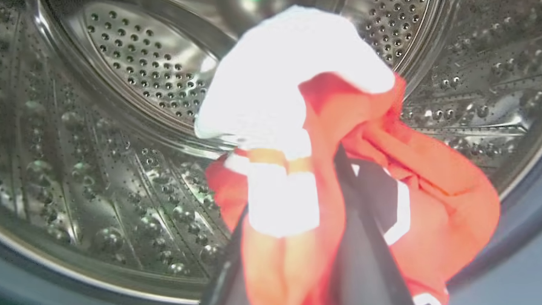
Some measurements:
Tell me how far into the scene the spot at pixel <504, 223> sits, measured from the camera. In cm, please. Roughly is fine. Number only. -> 17
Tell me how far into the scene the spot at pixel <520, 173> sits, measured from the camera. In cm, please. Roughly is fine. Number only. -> 17
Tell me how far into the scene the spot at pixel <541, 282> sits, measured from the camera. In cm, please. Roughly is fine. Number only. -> 15
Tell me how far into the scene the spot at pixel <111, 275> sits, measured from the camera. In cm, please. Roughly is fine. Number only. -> 22
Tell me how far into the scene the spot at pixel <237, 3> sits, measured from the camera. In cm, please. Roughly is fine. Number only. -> 38
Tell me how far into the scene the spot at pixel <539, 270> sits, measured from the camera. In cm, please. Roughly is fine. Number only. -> 15
